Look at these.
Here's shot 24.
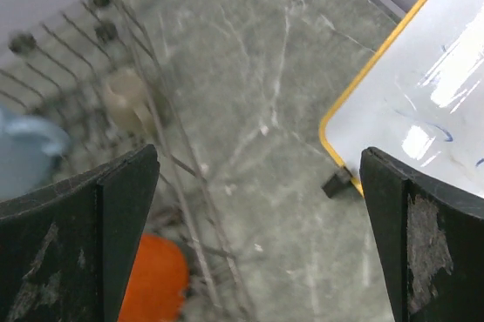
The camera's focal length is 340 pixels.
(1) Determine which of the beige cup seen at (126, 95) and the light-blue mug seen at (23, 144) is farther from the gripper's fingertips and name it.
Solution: the light-blue mug
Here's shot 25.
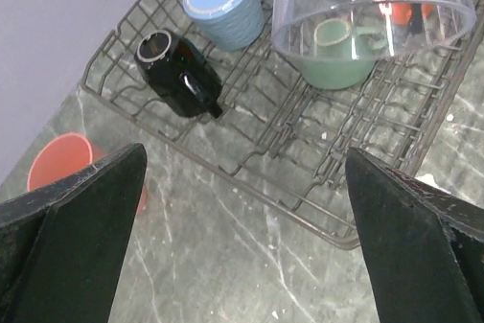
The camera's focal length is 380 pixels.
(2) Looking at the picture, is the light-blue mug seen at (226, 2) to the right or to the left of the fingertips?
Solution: left
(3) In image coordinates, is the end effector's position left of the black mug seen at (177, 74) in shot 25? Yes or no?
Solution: no
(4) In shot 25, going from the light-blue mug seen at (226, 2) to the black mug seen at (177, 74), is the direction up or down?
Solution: down
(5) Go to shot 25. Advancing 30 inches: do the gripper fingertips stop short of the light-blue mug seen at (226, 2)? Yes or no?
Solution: no
